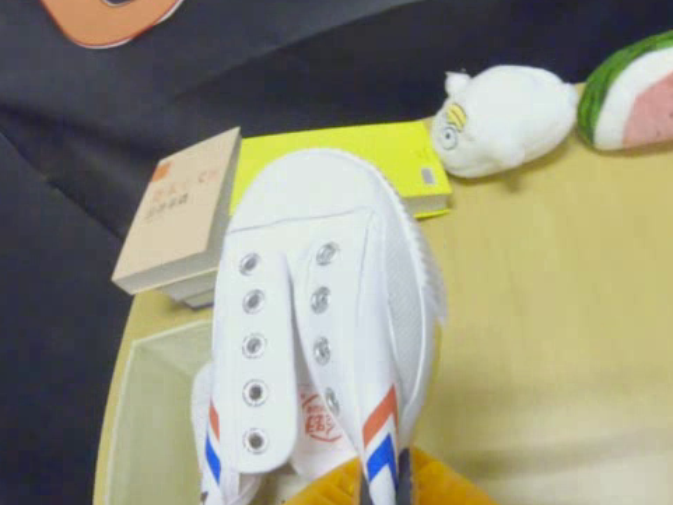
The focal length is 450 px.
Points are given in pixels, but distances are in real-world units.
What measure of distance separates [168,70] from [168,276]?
0.466 m

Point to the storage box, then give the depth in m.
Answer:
[151,455], 0.338 m

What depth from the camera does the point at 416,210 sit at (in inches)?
21.44

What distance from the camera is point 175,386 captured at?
40.3 centimetres

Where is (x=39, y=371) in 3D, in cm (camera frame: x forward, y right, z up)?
(79.8, -66.4, -28.4)

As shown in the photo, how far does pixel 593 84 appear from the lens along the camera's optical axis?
0.478 metres

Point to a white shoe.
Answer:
(321, 315)

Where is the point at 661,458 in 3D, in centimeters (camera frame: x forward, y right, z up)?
(25.6, 25.8, -19.2)

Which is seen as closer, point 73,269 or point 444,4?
point 444,4

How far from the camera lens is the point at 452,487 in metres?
0.111

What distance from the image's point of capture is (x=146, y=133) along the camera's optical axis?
0.829 metres

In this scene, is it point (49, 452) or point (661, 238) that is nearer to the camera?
point (661, 238)

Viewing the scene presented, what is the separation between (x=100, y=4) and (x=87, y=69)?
0.509ft

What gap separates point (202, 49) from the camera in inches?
27.34

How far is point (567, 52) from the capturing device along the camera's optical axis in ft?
2.089

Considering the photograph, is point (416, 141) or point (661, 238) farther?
point (416, 141)

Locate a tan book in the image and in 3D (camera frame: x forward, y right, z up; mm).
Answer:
(176, 211), at (577, -215, 63)

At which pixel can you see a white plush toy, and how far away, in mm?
(501,119), 482 mm

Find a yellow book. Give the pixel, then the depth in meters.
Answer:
(399,157), 0.569 meters

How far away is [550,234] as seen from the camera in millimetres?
469

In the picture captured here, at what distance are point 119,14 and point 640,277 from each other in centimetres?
91.3

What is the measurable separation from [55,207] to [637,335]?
3.562ft
